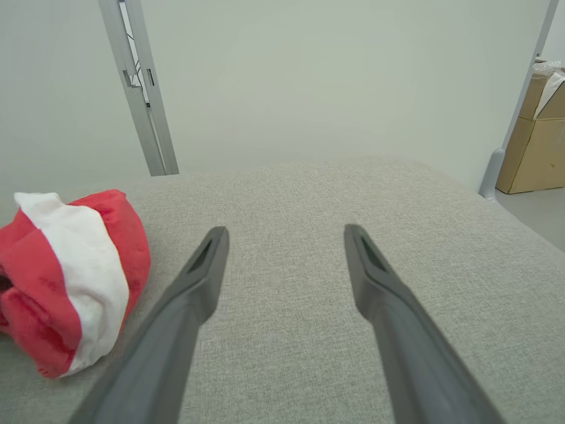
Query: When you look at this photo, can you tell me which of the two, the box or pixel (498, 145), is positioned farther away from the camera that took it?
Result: The box.
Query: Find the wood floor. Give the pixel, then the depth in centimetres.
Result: I can't spot any wood floor.
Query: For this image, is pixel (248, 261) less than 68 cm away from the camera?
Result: Yes.
